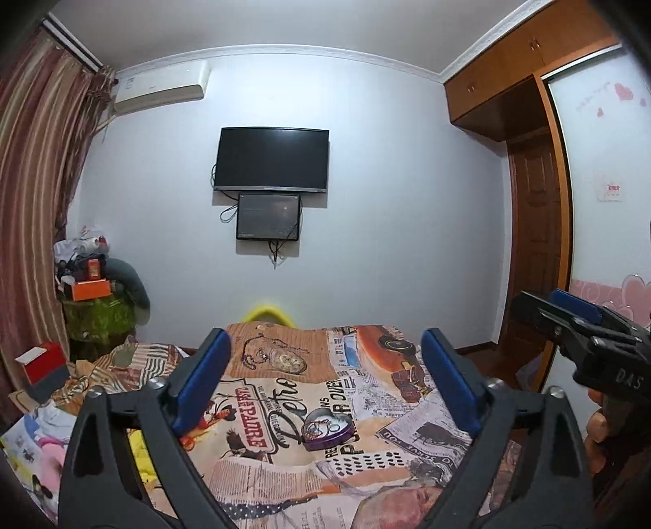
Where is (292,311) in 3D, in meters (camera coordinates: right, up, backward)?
(-0.226, -0.331, -1.657)

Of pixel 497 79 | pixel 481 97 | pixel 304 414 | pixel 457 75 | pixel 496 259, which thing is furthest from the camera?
pixel 496 259

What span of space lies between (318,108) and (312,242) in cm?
98.1

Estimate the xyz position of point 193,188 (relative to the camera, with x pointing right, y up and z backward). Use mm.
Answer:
(-898, 499, -1470)

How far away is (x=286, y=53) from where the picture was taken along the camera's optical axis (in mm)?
1461

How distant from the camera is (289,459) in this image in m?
0.352

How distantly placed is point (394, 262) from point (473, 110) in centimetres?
137.5

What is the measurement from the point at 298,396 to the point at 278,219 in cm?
114.5

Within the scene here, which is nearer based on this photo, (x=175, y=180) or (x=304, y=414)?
(x=304, y=414)

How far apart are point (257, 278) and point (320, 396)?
1154 mm

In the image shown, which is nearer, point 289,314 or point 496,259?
point 289,314

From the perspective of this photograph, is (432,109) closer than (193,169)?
No

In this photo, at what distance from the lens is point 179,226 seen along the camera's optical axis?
1.474 metres

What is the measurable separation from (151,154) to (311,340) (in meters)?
1.707

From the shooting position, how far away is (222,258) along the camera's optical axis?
5.075 ft

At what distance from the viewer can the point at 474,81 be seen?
1270mm

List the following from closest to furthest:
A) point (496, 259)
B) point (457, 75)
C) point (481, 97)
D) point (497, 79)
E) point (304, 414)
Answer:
point (304, 414), point (497, 79), point (481, 97), point (457, 75), point (496, 259)

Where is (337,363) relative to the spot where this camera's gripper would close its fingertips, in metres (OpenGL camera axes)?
(0.041, -0.331, -0.724)

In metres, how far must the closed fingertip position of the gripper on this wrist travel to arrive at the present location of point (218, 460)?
0.416

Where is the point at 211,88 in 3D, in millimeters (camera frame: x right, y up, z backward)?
(-869, 1319, -1404)

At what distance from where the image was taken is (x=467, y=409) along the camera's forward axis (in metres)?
0.071

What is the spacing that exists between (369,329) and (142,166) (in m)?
1.866

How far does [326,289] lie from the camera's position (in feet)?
5.514

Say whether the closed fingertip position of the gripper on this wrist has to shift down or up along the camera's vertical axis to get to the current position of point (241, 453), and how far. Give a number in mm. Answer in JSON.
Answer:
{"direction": "down", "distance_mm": 310}

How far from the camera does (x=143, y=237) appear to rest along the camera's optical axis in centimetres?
142.5

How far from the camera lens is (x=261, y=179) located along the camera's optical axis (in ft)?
4.844

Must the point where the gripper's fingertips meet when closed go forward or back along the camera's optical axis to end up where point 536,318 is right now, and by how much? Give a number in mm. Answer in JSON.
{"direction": "back", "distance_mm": 31}
